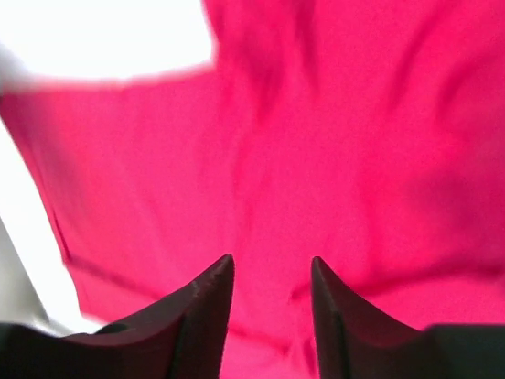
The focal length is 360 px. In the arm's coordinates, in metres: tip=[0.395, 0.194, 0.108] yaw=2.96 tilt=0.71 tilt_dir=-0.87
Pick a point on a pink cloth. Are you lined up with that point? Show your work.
Pink cloth: pixel (385, 137)
Going straight down, the gripper lands at: (360, 194)
Gap right in the picture ~ 0.012 m
Gap up in the picture ~ 0.037 m
Picture right, in the arm's axes = (cos(yaw), sin(yaw)) = (cos(2.96), sin(2.96)) = (-0.984, 0.181)
Picture up, in the arm's axes = (-sin(yaw), cos(yaw)) = (-0.181, -0.984)
Move = gap right * picture right + gap up * picture up = 0.012 * (-0.984, 0.181) + 0.037 * (-0.181, -0.984) = (-0.019, -0.034) m
New position = tip + move = (0.395, 0.194) + (-0.019, -0.034) = (0.376, 0.160) m
Distance to move = sqrt((-0.019)**2 + (-0.034)**2) = 0.039 m
Lined up (within 0.02 m)? 0.039 >= 0.02, so no
